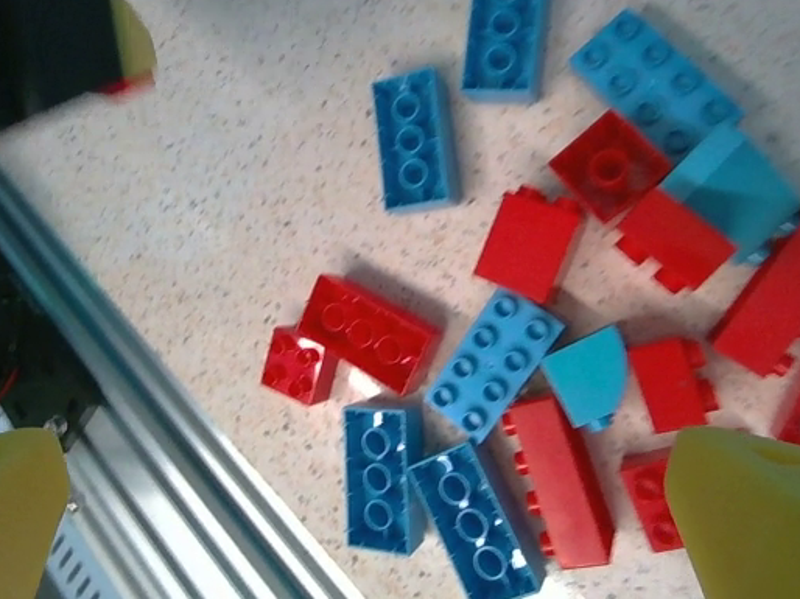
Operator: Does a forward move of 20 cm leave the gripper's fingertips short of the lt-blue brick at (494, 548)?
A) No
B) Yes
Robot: A
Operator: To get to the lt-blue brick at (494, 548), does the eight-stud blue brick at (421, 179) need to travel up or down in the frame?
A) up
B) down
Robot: B
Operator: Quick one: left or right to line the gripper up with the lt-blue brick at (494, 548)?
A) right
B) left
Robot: A
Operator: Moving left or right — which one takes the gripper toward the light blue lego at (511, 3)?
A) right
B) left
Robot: A
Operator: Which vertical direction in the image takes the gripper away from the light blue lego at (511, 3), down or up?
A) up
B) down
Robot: B
